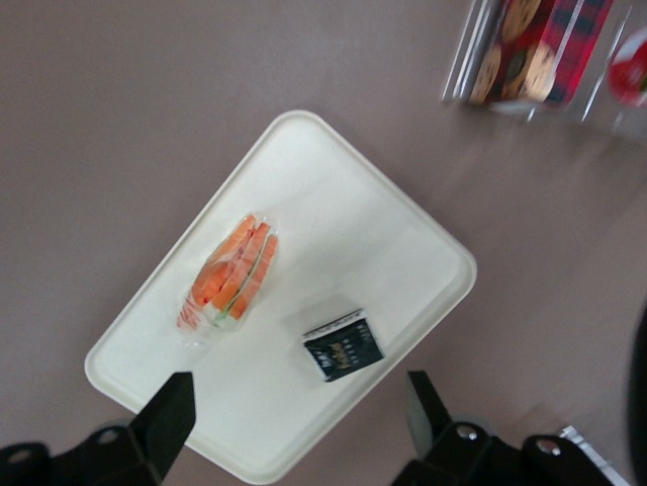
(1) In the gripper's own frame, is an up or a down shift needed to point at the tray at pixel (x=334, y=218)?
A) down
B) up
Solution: B
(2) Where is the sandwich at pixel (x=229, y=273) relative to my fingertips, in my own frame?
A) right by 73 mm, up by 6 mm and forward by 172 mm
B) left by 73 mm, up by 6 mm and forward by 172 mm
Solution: B
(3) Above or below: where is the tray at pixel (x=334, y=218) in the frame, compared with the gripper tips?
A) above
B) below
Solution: A
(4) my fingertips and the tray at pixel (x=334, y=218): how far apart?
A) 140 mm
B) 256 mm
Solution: B
